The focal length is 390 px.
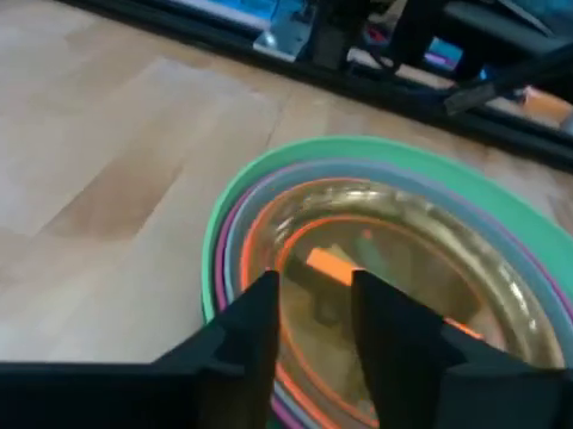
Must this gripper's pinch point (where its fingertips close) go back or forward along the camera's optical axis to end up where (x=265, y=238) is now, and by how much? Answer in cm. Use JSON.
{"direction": "forward", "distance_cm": 9.2}

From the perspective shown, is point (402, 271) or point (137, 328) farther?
point (402, 271)

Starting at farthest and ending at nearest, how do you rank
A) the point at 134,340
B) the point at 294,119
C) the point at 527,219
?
the point at 294,119 > the point at 527,219 > the point at 134,340

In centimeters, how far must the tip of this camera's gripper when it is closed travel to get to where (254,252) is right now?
8.6

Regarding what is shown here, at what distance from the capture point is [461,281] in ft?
0.741

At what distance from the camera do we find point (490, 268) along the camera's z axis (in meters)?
0.229

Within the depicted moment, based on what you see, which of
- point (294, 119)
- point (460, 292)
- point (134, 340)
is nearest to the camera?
point (134, 340)

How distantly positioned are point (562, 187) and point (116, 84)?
0.469m

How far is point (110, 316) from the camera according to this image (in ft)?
0.624

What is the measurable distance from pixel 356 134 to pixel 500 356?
1.137ft

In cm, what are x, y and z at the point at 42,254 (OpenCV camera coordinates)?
(-13.3, 2.2, 20.5)

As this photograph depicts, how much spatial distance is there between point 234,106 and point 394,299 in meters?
0.319

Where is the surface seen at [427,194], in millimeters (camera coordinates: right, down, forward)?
(91, -13, 250)

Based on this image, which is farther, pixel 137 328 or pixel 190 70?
pixel 190 70

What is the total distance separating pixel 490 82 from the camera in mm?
399

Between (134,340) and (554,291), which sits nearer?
(134,340)

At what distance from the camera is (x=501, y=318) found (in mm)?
213

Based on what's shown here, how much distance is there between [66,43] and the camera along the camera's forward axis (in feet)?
1.237

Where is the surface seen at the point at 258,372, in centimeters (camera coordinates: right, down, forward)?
(-0.5, 2.7, 6.6)

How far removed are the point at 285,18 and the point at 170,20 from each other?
0.144 meters

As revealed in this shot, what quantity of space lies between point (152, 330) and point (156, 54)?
325 mm

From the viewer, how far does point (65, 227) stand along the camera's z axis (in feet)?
0.727

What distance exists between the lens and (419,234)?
0.235m

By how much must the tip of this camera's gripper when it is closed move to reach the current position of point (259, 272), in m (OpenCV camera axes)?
(-0.021, 0.008, 0.077)

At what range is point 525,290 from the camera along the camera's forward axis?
220 millimetres

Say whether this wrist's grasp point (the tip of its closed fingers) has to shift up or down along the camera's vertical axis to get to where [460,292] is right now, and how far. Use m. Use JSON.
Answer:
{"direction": "down", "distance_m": 0.024}

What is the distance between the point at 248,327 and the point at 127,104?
1.023ft
